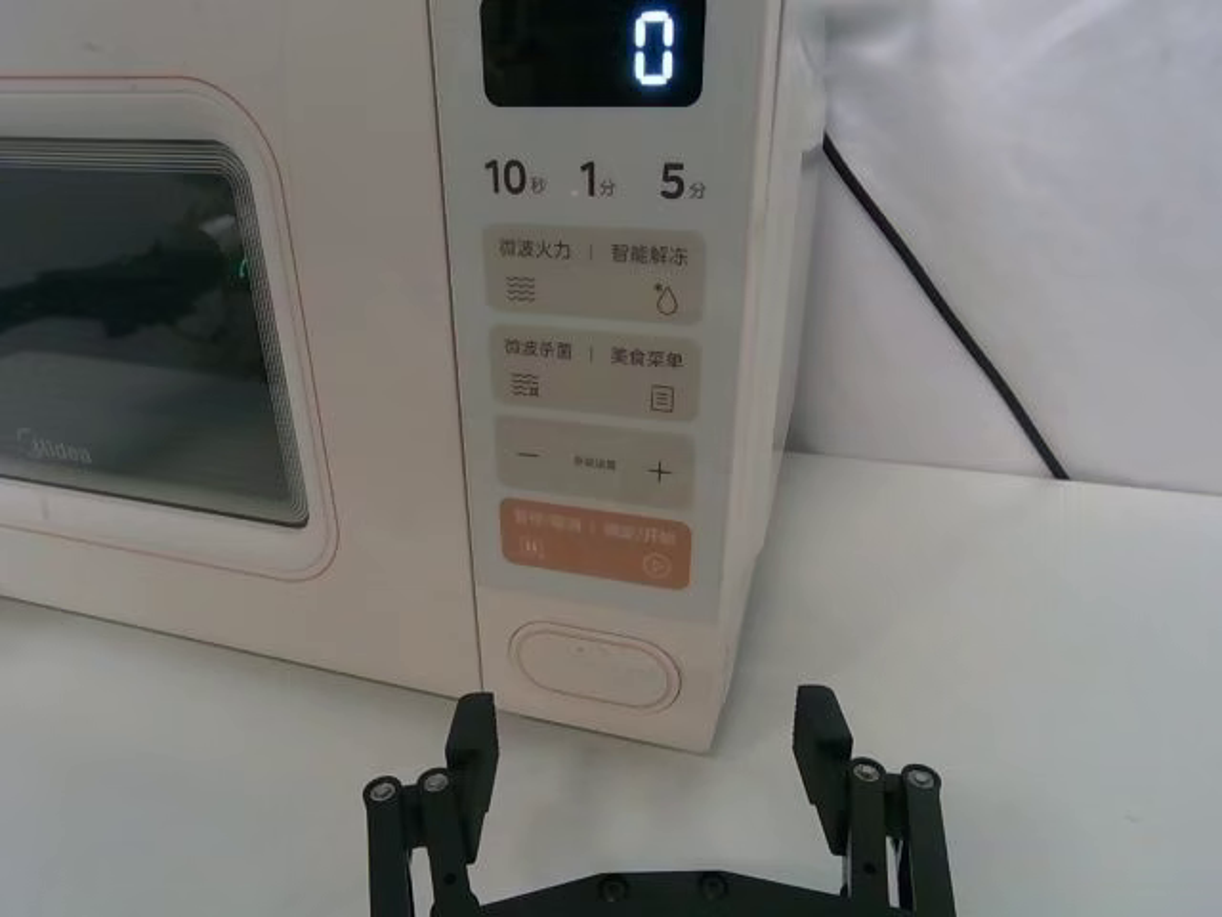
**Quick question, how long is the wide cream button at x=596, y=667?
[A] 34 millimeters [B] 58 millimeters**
B

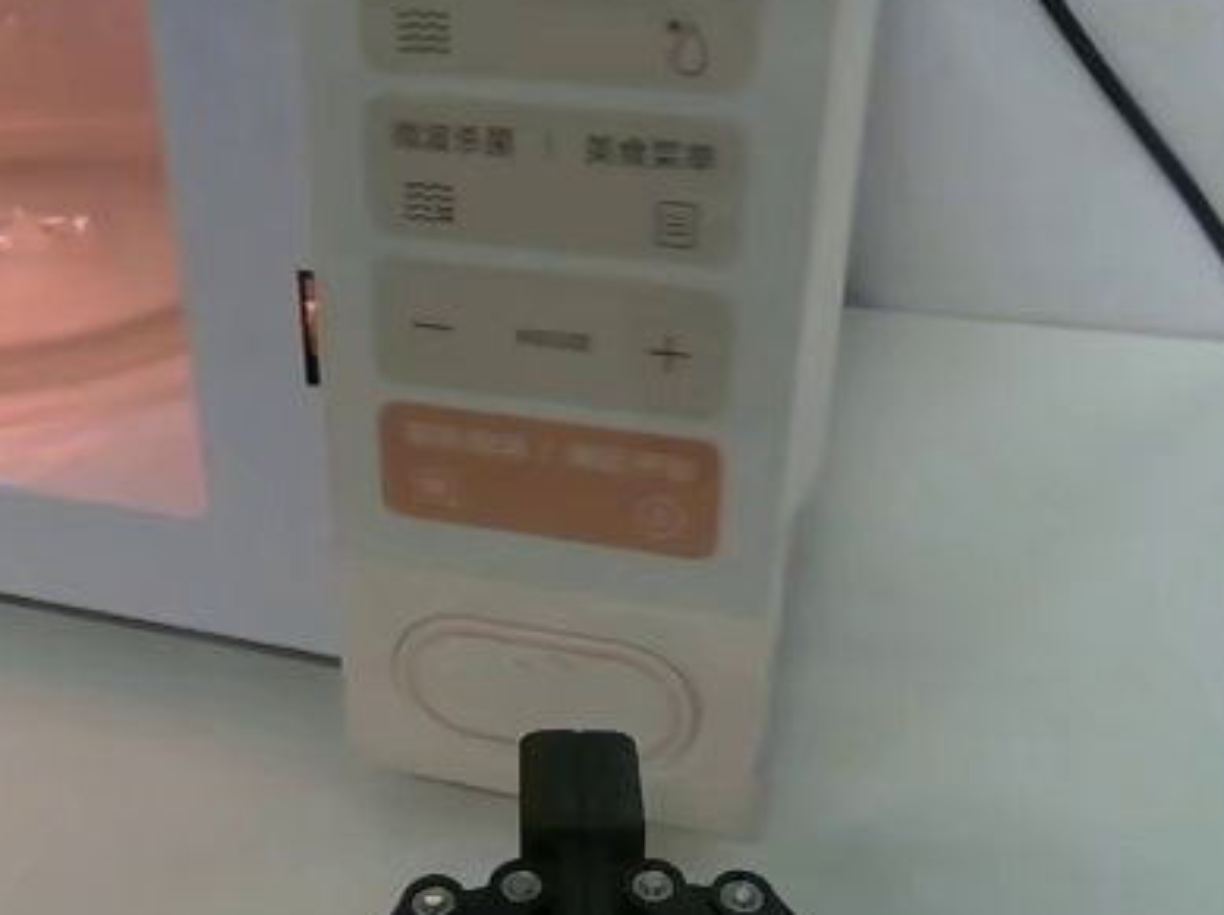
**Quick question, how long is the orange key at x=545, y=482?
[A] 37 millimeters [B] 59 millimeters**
B

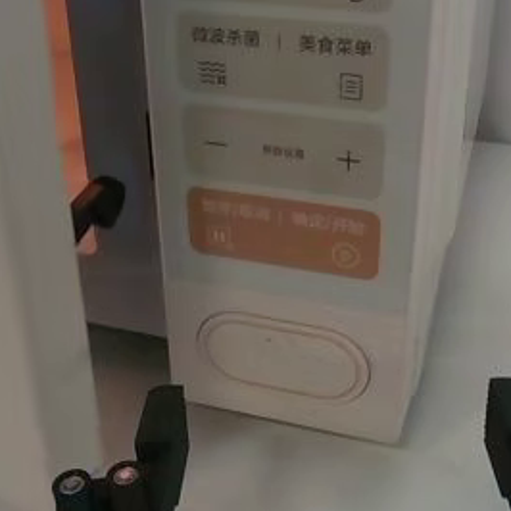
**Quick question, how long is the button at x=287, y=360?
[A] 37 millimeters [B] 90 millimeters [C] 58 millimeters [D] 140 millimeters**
C

